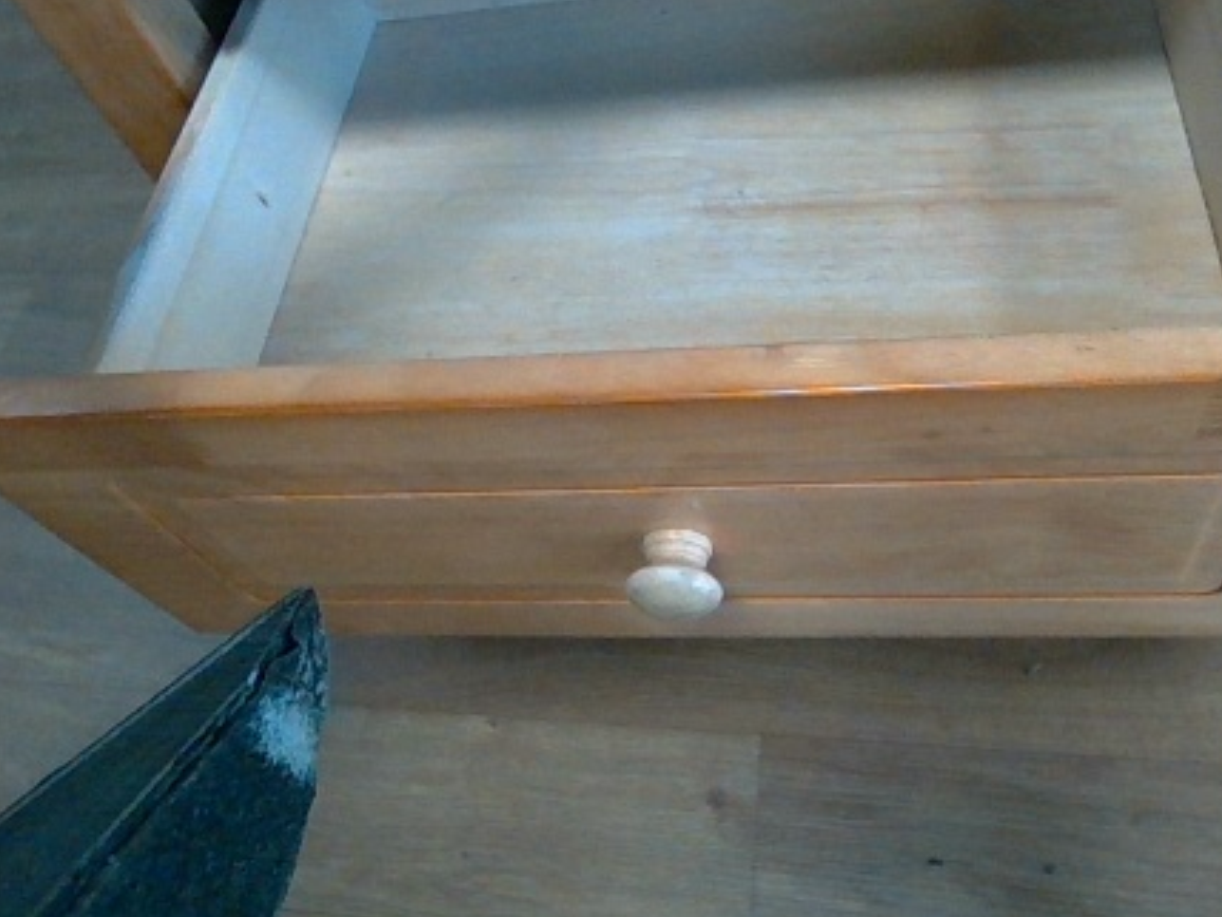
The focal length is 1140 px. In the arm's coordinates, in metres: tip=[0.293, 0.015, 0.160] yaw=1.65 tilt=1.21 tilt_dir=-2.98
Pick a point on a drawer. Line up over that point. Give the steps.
Drawer: pixel (759, 206)
Spot straight below the gripper: below the picture
Gap right in the picture ≈ -0.018 m
Gap up in the picture ≈ 0.255 m
Picture right, in the arm's axes = (cos(yaw), sin(yaw)) = (cos(1.65), sin(1.65)) = (-0.079, 0.997)
Picture up, in the arm's axes = (-sin(yaw), cos(yaw)) = (-0.997, -0.079)
Move = gap right × picture right + gap up × picture up = -0.018 × (-0.079, 0.997) + 0.255 × (-0.997, -0.079) = (-0.253, -0.038) m
New position = tip + move = (0.293, 0.015) + (-0.253, -0.038) = (0.040, -0.023) m
Length of the move = √((-0.253)² + (-0.038)²) = 0.256 m
Already lined up (within 0.02 m)? 0.256 ≥ 0.02, so no
